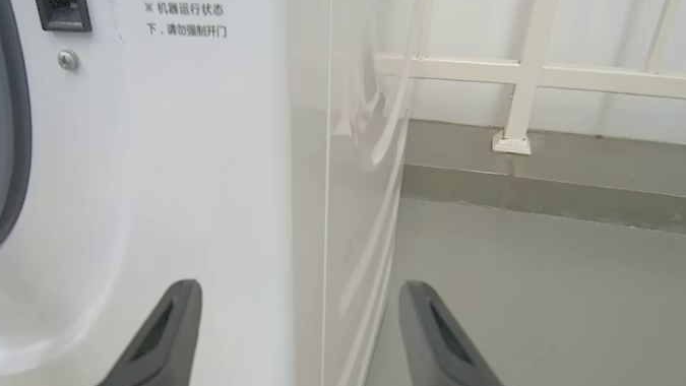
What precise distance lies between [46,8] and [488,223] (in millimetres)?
902

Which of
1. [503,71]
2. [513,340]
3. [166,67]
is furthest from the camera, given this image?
[503,71]

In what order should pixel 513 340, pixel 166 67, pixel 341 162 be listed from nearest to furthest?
pixel 166 67, pixel 341 162, pixel 513 340

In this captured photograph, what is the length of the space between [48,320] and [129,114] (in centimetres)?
17.4

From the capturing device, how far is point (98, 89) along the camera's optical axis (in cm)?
20.5

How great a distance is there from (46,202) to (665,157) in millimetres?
1202

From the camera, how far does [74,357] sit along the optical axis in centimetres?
26.7

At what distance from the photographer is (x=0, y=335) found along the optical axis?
305 millimetres

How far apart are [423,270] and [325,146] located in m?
0.66

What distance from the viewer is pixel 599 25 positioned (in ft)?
3.62

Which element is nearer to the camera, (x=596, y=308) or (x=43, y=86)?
(x=43, y=86)

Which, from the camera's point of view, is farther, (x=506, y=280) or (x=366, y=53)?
(x=506, y=280)

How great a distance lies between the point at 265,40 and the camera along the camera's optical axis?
16.3cm

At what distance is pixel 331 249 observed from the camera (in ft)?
0.89

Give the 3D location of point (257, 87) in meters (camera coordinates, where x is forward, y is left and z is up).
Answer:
(0.169, 0.029, 0.035)

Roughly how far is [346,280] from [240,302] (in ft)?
0.41

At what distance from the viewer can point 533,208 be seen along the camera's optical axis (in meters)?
1.04

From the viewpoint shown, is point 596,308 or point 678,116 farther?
point 678,116

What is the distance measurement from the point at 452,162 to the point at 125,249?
923mm

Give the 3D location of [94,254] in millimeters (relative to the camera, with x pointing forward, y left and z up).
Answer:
(248, 131, -32)

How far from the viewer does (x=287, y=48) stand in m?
0.17

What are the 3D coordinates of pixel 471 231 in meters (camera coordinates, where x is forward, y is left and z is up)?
(0.971, -0.237, -0.074)

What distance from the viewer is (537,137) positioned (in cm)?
121.1
